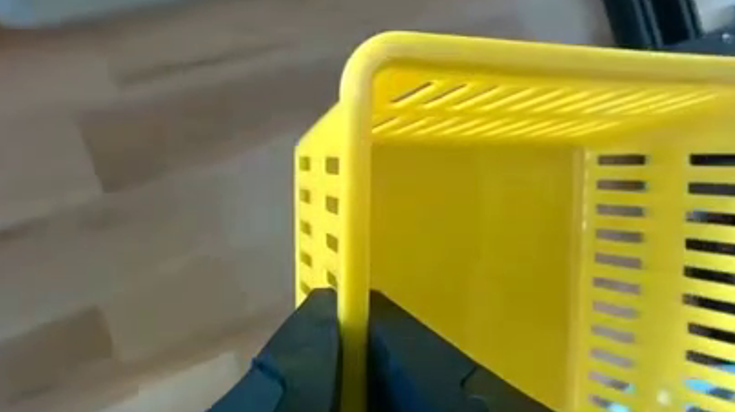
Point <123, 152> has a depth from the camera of 10.1 inches.
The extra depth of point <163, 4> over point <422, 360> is 7.8 inches.
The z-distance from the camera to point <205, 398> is 10.4 inches.
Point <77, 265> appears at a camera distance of 9.5 inches.
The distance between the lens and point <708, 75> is 4.6 inches.
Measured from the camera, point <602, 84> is 4.6 inches away.
